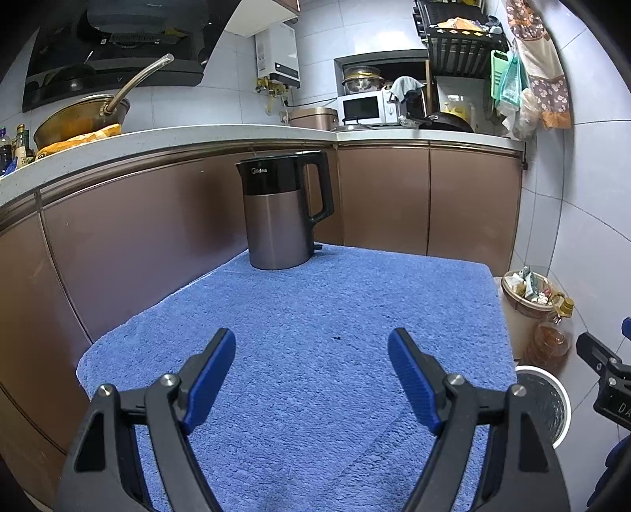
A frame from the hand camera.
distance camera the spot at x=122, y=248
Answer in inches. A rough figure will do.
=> 14
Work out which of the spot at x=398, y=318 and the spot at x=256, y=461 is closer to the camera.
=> spot at x=256, y=461
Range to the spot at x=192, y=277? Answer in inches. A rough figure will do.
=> 20
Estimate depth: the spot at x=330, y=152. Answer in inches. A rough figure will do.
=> 41
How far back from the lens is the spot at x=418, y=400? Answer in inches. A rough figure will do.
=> 3
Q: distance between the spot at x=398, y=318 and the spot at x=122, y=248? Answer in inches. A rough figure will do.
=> 19
